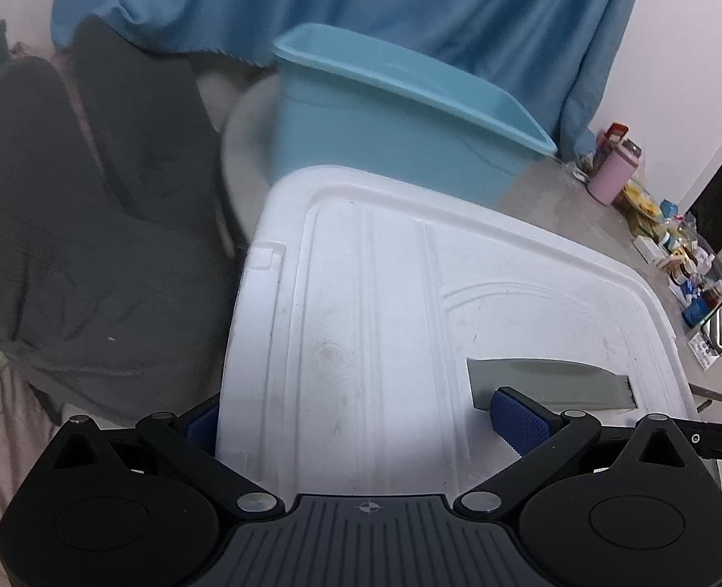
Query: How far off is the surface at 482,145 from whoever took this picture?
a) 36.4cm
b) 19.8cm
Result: a
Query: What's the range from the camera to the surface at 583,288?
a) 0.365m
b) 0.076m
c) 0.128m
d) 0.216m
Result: d
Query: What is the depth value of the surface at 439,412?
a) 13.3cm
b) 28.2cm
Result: a
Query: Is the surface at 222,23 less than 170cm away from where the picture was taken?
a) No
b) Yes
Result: b
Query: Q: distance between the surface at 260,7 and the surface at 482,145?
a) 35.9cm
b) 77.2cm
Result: b
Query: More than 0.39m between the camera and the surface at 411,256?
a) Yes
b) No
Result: b
